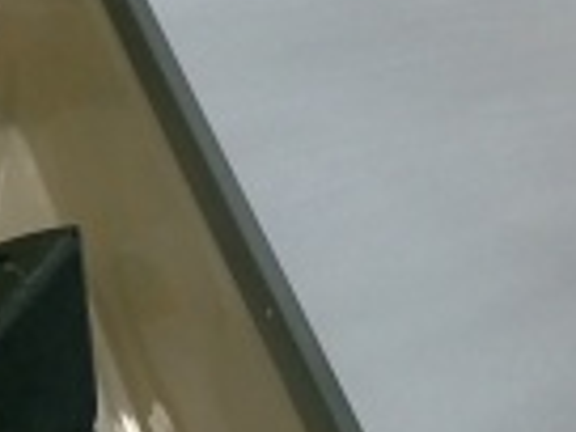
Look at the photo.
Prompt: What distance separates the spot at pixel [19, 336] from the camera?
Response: about 78 mm

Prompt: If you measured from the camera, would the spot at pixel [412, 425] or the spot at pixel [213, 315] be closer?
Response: the spot at pixel [213, 315]

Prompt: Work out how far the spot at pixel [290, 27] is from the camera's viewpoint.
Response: about 332 mm

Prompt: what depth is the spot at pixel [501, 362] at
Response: about 284 mm

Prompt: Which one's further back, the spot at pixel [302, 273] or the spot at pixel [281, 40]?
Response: the spot at pixel [281, 40]

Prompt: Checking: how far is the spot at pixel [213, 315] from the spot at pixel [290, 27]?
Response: about 171 mm

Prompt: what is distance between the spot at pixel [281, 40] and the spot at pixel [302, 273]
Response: about 92 mm

